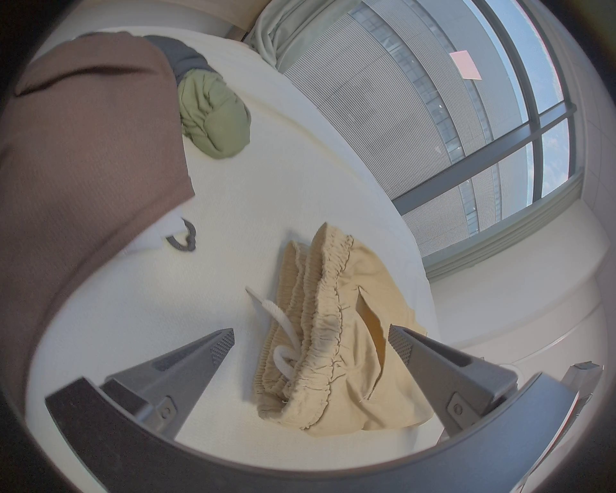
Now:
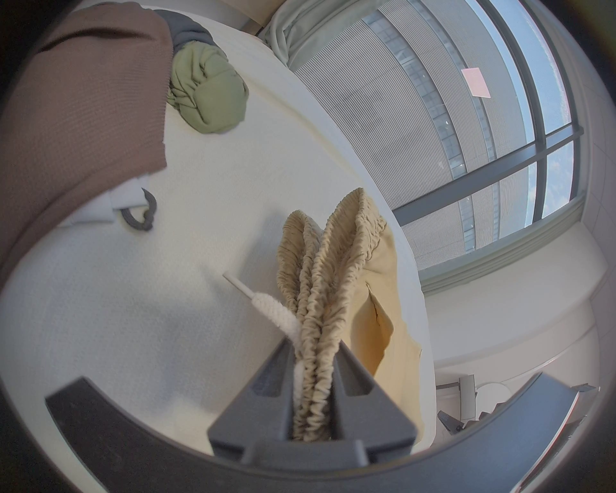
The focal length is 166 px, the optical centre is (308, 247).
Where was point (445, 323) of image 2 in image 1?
[453, 306]
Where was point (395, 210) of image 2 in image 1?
[395, 199]
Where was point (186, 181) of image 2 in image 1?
[213, 206]
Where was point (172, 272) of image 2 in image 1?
[217, 282]
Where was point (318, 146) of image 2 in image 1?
[316, 149]
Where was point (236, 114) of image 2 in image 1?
[244, 140]
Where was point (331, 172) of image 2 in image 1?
[330, 173]
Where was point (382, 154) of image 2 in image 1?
[378, 145]
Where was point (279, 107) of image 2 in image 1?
[276, 116]
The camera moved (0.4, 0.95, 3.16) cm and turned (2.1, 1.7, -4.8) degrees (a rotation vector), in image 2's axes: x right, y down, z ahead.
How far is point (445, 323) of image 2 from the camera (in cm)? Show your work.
Same point in image 1: (453, 306)
Lens distortion: too large to triangulate
Depth ≈ 136.2 cm
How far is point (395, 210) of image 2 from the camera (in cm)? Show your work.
Same point in image 1: (395, 199)
Lens distortion: too large to triangulate
Depth ≈ 128.2 cm
